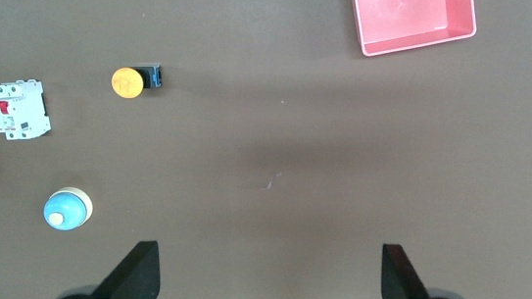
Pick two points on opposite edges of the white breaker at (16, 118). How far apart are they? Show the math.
Physical span ≈ 7.8 cm
Endpoints: (10, 83), (21, 139)
Apparent span = √((21 − 10)² + (139 − 83)²) = 57 px
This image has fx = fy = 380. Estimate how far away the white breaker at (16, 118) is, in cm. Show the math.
Distance from the camera = focal length × physical span / apparent span = 380 × 7.8 / 57 = 52.0 cm
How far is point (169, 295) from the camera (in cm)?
63.5
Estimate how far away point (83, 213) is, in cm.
57.7
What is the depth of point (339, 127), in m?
0.571
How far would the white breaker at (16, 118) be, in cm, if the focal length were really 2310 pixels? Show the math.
Distance from the camera = focal length × physical span / apparent span = 2310 × 7.8 / 57 = 316.1 cm
